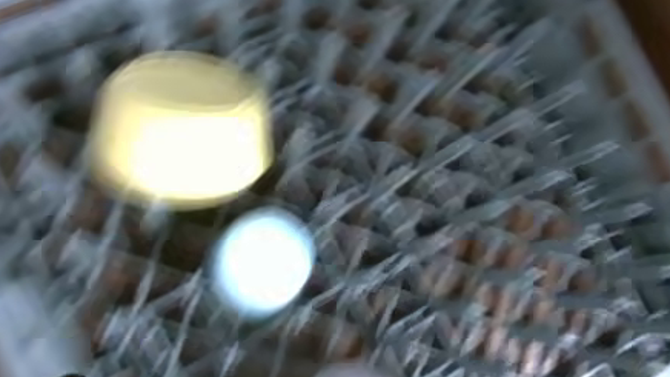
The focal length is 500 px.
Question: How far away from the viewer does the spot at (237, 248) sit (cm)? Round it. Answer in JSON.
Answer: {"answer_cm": 30}

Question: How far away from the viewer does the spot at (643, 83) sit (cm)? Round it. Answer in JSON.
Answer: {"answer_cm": 40}

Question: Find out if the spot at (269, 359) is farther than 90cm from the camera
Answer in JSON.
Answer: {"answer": false}

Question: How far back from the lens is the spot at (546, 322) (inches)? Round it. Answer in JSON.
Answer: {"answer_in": 17}

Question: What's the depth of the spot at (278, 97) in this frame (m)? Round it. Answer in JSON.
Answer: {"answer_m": 0.42}

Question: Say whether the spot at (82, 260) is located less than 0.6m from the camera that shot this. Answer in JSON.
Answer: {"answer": true}

